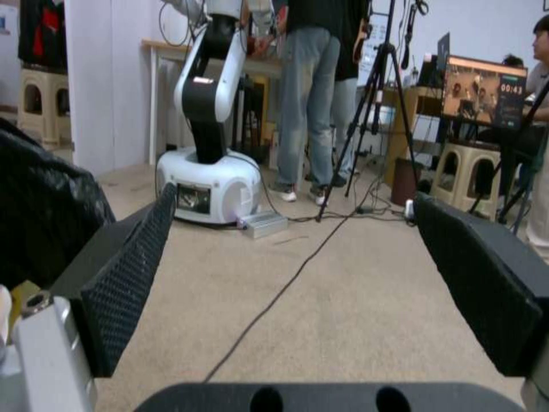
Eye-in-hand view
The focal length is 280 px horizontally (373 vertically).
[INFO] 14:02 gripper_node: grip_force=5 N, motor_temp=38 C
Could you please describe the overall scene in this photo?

The photo shows an indoor workspace seen from between two dark gripper fingers near the floor. A white and black robot arm on a wheeled-looking white base stands on the left, with people standing behind it and a black tripod nearby. On the right there are a lit screen, beige plastic stools and a seated person, and a dark cable runs across the pale floor.

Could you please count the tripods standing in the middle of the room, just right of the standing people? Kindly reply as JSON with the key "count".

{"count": 1}

How far from pixel (120, 206) is pixel (31, 75) (centimeters)? A rough figure will do. Just the number.

153

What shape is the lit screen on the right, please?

The lit screen is rectangular.

Between the monitor at (484, 92) and pixel (184, 103), how far is it (centimeters)? A rough figure will do. Just the number.

181

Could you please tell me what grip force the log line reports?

5 N

